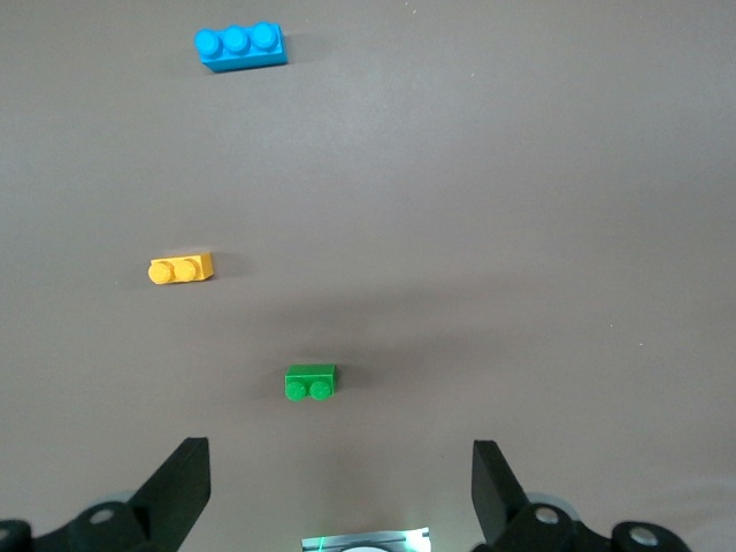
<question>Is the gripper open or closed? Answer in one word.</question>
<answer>Open</answer>
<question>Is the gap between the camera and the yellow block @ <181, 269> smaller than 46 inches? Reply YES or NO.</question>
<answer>YES</answer>
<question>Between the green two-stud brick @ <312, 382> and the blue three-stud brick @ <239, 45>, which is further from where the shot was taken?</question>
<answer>Probably the green two-stud brick.</answer>
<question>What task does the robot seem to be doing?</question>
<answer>It seems to be getting ready to pick up toy building bricks from a flat surface.</answer>
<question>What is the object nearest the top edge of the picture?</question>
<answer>It is a blue toy building brick with round studs showing along one side.</answer>
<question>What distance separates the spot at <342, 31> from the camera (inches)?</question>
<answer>It's 21.1 inches away.</answer>
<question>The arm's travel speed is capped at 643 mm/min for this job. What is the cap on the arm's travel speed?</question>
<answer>643 mm/min</answer>
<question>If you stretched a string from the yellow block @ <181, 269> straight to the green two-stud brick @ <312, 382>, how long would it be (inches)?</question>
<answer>Roughly 8.4 inches.</answer>
